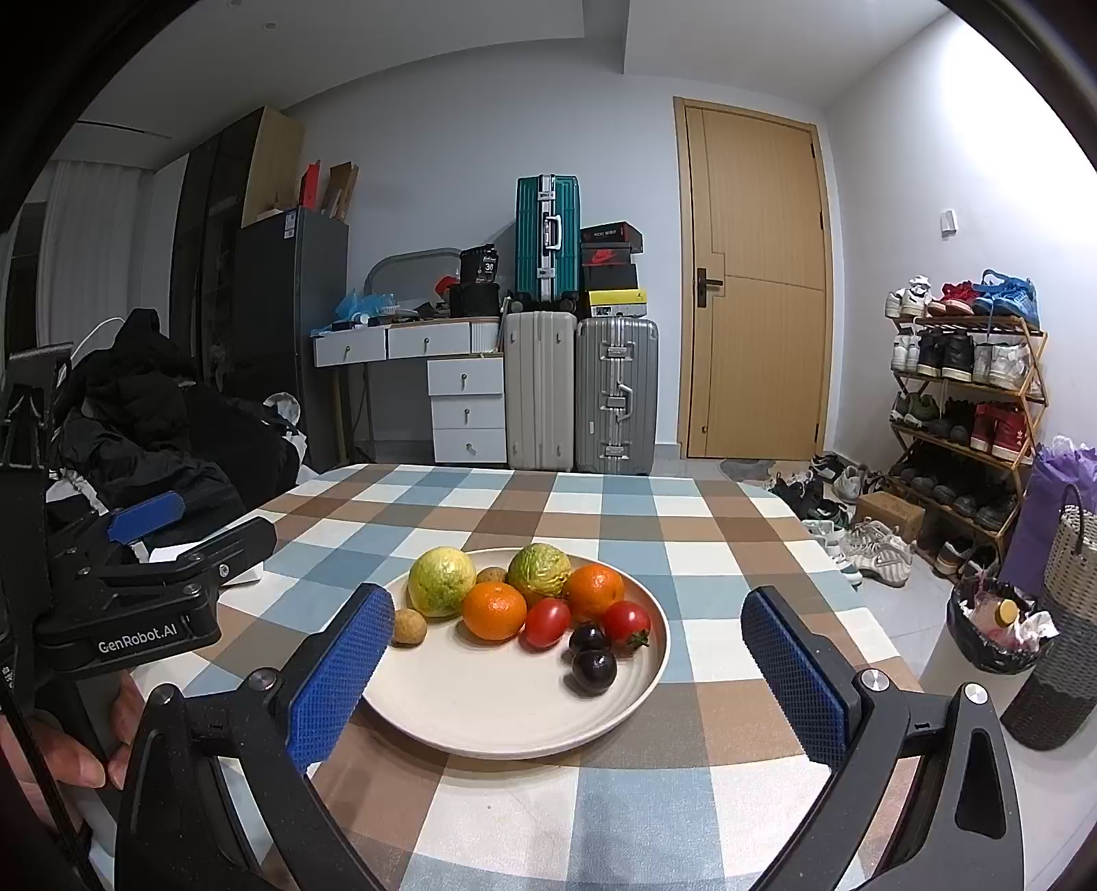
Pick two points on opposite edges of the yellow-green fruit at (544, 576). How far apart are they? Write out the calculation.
Actual size: about 4.0 cm
Edges: (521, 550), (559, 594)
Size in the image = sqrt((559 - 521)^2 + (594 - 550)^2) = 58 px
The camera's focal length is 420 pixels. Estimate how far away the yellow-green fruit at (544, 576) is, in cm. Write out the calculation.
Distance = focal length * actual size / size in the image = 420 * 4.0 / 58 = 29.0 cm
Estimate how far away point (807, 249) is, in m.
1.913
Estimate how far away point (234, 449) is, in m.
0.628
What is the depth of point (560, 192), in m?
1.561
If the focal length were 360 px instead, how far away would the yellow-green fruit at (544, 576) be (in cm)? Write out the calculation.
Distance = focal length * actual size / size in the image = 360 * 4.0 / 58 = 24.8 cm
